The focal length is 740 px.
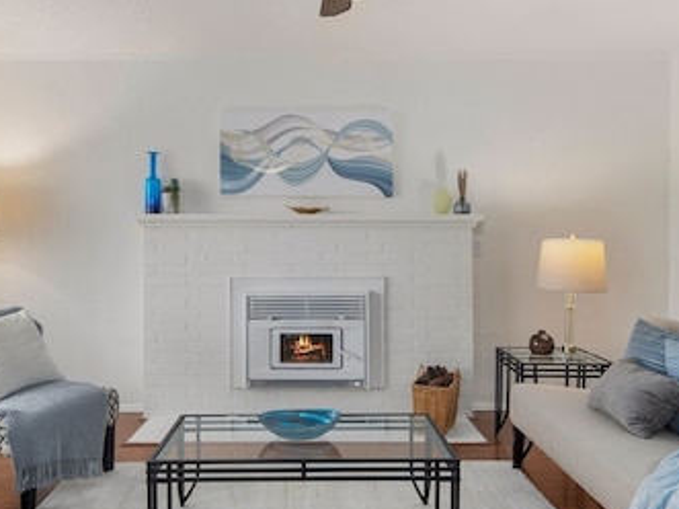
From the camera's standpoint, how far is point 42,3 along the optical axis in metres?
3.95

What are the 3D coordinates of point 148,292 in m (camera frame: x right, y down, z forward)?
(-1.26, 0.25, 4.85)

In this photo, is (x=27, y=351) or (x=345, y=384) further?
(x=345, y=384)

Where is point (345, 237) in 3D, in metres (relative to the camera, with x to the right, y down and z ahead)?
(0.04, -0.11, 4.91)

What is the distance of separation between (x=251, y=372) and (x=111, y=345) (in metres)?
1.05

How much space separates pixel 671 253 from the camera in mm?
5194

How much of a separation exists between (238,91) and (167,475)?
10.5ft

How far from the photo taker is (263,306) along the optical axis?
4.86 m

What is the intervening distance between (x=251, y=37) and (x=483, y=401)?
2864 mm

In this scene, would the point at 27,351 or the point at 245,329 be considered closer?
the point at 27,351

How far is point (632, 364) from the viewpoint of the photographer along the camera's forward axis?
3189 millimetres

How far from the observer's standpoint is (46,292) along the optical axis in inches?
199

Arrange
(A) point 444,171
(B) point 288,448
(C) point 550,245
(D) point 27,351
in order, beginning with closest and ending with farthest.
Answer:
(B) point 288,448
(D) point 27,351
(C) point 550,245
(A) point 444,171

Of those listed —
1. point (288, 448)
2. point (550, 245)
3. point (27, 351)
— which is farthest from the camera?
point (550, 245)

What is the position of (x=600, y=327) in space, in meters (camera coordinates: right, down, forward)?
(1.81, 0.51, 5.21)

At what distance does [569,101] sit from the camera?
5.18m

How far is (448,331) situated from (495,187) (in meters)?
1.06

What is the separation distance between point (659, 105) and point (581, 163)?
0.65 metres

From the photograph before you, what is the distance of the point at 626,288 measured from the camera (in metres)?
5.22

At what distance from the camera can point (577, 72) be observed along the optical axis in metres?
5.19

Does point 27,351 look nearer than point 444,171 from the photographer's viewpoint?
Yes

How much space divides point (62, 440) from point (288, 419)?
1.08 m

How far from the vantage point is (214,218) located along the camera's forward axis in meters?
4.82
